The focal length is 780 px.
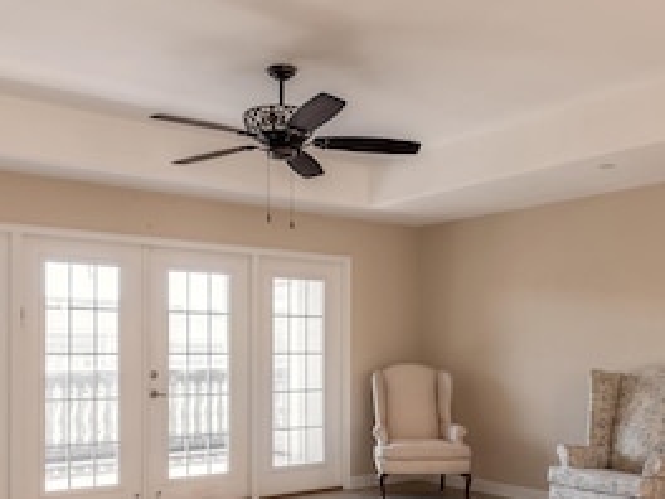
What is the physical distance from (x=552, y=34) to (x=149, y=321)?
3.49 m

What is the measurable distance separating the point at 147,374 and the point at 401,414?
2272mm

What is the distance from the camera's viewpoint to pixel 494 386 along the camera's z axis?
22.2ft

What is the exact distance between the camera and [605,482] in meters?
4.88

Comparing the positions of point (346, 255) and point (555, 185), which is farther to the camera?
point (346, 255)

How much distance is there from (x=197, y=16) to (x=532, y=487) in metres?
4.61

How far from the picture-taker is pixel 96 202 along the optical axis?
18.8 feet

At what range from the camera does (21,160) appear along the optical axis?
5.03 metres

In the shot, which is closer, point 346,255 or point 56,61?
point 56,61

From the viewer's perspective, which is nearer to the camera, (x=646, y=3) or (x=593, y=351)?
(x=646, y=3)

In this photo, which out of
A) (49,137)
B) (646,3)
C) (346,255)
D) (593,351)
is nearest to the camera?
(646,3)

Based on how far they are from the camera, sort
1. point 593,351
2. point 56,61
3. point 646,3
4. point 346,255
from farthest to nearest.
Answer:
point 346,255 → point 593,351 → point 56,61 → point 646,3

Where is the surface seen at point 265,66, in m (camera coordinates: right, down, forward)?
(-0.36, -0.96, 4.34)

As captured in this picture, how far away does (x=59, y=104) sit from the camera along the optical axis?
510 cm

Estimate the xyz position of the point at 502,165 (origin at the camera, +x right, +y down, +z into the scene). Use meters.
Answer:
(1.18, -0.56, 5.58)

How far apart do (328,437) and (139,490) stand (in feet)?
6.02

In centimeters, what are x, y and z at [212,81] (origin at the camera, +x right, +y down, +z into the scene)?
(-69, -93, 460)

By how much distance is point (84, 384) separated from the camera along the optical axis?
18.1 ft

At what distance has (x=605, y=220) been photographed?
6068mm

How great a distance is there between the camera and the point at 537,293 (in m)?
6.49

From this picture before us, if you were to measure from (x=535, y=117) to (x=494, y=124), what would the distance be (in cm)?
31

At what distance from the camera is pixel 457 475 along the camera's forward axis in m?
6.44

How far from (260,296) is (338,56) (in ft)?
9.07
